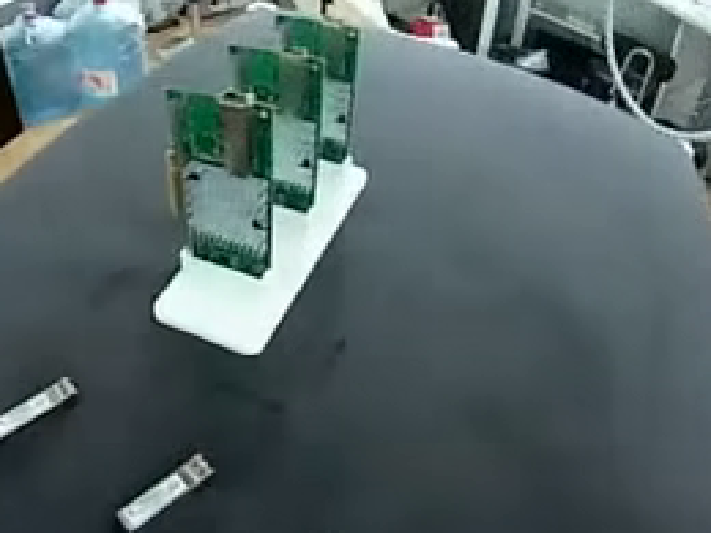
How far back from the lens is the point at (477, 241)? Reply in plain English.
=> I'd say 0.477 meters.
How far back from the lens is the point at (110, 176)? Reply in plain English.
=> I'd say 0.480 meters.
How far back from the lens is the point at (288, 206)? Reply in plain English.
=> I'd say 0.412 meters.
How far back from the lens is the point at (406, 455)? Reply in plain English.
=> I'd say 0.319 meters.
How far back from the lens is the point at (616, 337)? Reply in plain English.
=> I'd say 0.427 meters.
